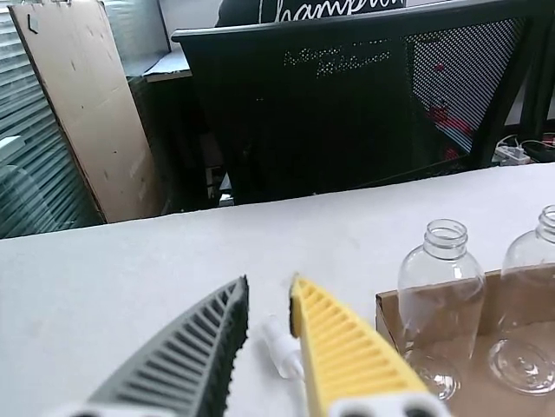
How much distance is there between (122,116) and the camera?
1.318 meters

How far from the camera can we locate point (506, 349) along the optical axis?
254 millimetres

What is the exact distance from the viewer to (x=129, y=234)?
0.447m

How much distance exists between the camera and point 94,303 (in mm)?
353

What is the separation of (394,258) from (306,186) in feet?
1.105

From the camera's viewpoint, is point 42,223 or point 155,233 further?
point 42,223

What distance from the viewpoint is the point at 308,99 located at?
0.554 metres

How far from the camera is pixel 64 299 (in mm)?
363

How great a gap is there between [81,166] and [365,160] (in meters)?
0.781

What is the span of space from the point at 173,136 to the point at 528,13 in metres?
1.568

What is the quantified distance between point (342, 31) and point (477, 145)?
33.2cm

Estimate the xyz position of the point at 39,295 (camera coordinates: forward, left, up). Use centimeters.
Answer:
(37.0, 22.5, -8.1)

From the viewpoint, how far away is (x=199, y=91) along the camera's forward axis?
0.567m

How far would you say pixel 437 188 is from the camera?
1.445 ft

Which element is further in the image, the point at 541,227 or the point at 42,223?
the point at 42,223

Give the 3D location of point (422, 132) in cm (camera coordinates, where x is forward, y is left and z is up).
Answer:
(61.1, -22.5, 12.1)

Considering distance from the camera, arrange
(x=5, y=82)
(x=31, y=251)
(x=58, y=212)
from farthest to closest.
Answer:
(x=58, y=212)
(x=5, y=82)
(x=31, y=251)

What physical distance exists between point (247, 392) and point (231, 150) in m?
0.455

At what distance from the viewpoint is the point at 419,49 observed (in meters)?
0.505

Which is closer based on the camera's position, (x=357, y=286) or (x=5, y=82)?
(x=357, y=286)

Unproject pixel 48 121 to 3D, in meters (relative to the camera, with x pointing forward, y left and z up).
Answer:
(0.998, 0.584, 0.226)

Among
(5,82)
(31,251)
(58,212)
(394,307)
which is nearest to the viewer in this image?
(394,307)

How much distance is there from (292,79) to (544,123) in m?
1.736
